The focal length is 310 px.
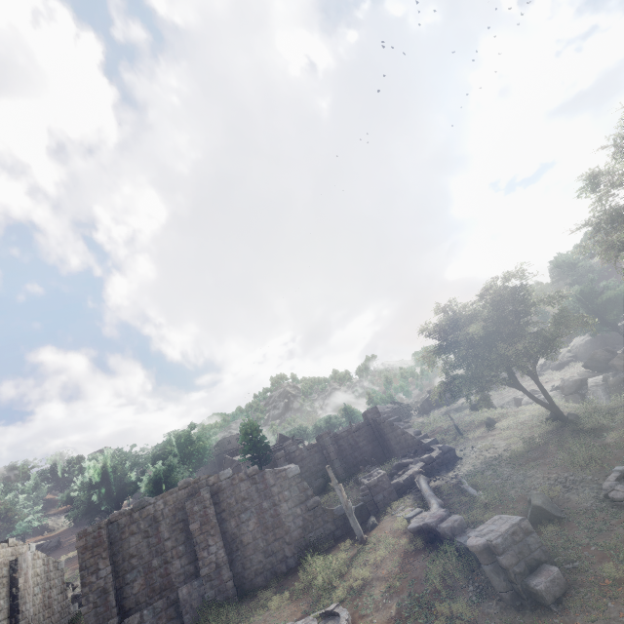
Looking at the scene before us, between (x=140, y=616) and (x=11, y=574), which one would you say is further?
(x=11, y=574)

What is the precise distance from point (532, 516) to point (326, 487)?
17.3 metres

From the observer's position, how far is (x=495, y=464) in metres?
16.4

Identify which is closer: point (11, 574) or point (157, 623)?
point (157, 623)

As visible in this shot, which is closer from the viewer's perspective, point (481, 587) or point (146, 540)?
point (481, 587)

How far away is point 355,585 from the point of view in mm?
11703

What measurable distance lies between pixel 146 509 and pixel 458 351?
66.0 feet

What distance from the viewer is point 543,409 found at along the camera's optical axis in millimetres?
22328

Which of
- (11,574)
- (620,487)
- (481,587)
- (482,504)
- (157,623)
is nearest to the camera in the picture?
(481,587)

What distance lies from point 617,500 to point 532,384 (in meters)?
61.9

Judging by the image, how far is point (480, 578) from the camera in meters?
9.23

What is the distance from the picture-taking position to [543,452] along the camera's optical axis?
599 inches

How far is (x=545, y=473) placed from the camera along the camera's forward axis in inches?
524

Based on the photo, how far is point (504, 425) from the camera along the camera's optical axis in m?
22.2

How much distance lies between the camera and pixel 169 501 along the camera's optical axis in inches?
654

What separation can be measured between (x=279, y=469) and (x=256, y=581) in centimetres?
501

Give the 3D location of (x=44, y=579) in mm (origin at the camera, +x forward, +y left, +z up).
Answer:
(20062, 17210, -17210)

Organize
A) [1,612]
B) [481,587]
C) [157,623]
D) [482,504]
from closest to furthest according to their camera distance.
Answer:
[481,587] < [482,504] < [157,623] < [1,612]

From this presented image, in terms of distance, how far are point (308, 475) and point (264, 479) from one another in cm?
998

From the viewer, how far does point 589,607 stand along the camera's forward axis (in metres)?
7.11

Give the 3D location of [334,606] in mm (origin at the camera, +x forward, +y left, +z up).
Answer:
(10945, -804, -10347)

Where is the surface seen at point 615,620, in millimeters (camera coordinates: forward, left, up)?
(6621, -6445, -6549)

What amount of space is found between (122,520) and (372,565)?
12680 mm
